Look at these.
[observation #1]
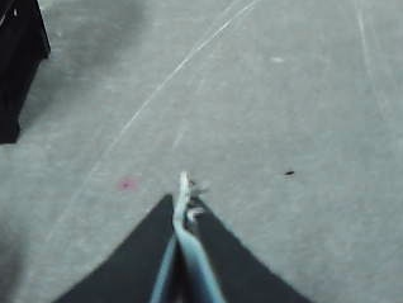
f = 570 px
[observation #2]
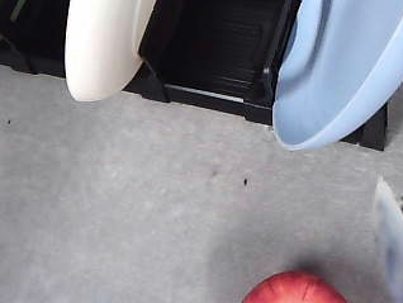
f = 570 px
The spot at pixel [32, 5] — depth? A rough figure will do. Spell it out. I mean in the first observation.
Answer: Sixteen inches.
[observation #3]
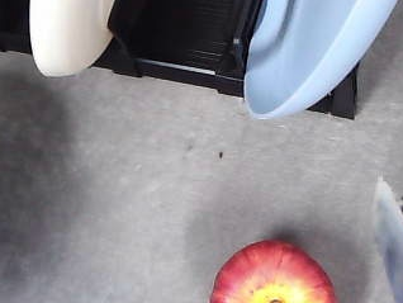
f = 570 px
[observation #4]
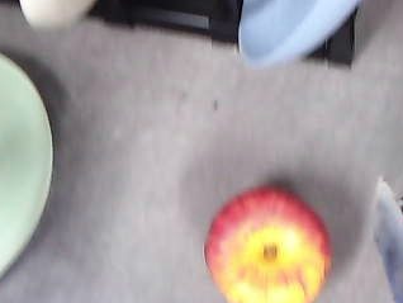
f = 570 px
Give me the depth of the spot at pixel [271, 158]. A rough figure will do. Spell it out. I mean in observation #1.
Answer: Thirteen inches.
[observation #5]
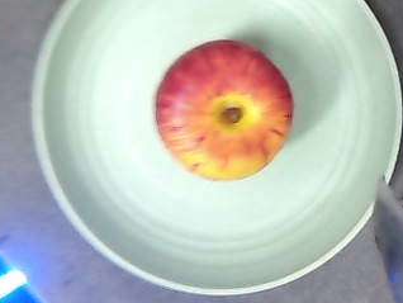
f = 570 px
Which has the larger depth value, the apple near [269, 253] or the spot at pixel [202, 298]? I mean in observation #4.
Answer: The spot at pixel [202, 298].
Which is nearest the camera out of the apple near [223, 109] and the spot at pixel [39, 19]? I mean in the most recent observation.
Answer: The apple near [223, 109].
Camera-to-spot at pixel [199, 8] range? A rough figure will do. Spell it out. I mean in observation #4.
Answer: Sixteen inches.
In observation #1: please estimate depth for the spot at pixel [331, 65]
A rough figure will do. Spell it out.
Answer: Sixteen inches.
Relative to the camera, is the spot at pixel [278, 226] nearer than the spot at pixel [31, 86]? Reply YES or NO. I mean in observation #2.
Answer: YES.
